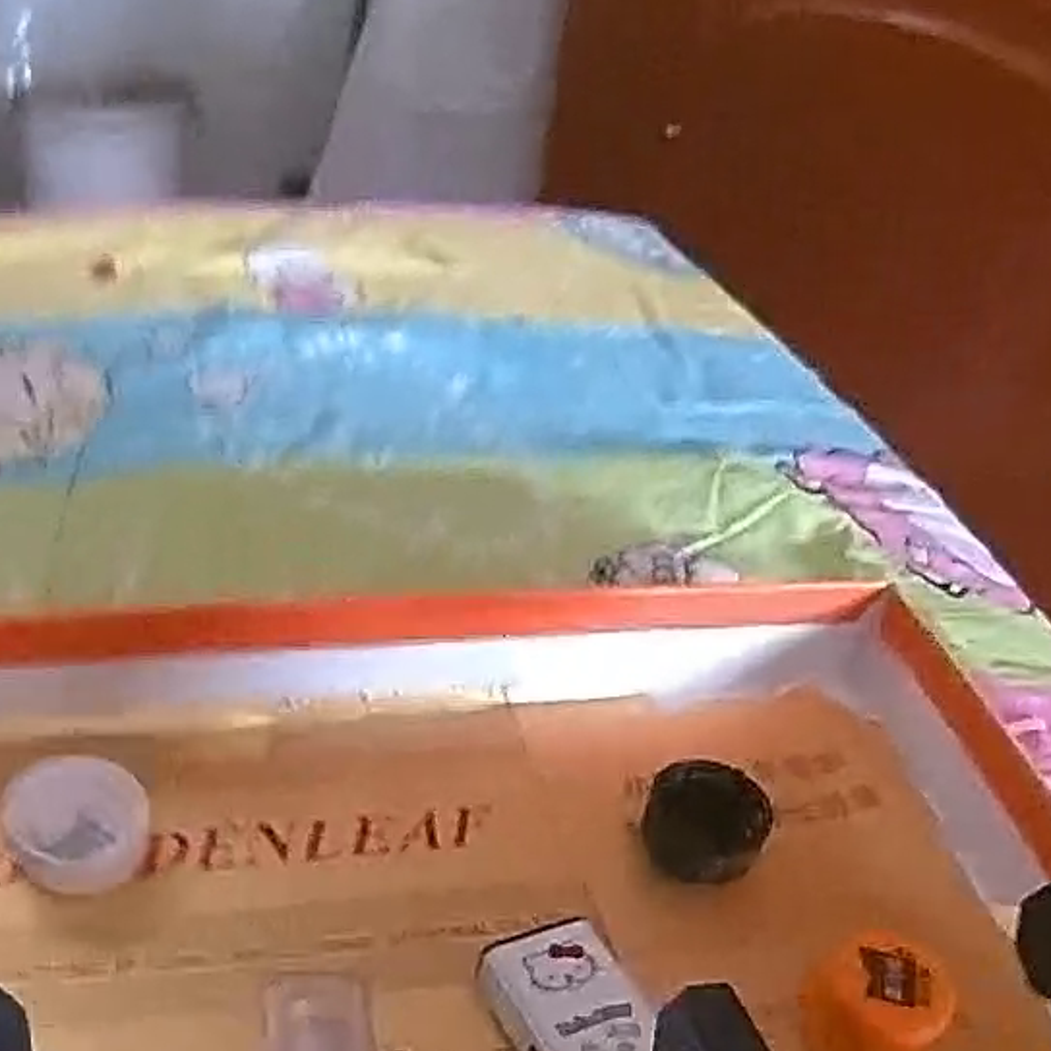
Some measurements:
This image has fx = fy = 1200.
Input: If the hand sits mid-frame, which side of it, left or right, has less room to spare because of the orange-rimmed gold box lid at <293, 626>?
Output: Left.
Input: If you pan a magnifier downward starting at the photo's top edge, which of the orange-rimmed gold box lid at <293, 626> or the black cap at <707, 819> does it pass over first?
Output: The orange-rimmed gold box lid.
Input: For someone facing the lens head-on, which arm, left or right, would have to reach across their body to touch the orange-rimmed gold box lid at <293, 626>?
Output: Left.
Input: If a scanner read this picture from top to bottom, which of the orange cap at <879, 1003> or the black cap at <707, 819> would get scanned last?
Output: The orange cap.
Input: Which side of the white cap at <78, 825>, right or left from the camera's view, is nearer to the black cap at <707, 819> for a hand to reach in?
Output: Right.
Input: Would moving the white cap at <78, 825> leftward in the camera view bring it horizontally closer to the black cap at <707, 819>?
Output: No.
